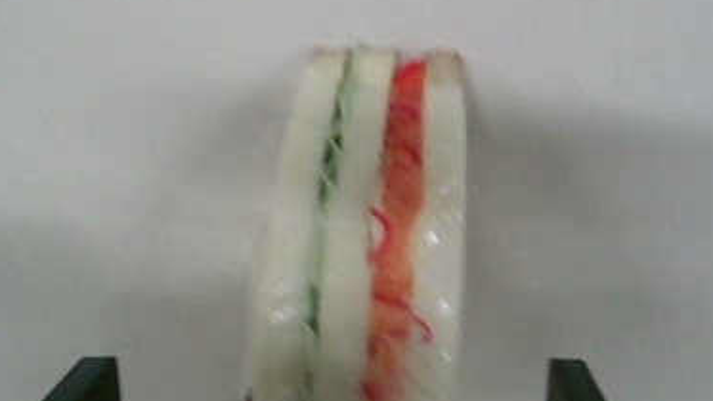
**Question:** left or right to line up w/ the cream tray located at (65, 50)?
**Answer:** left

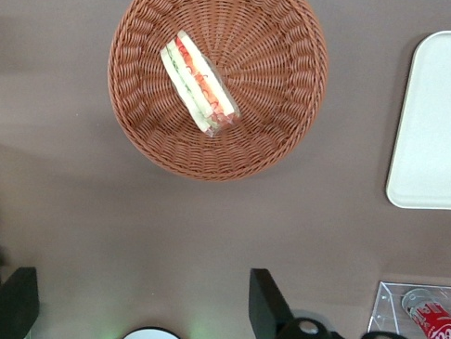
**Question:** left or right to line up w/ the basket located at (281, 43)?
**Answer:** right

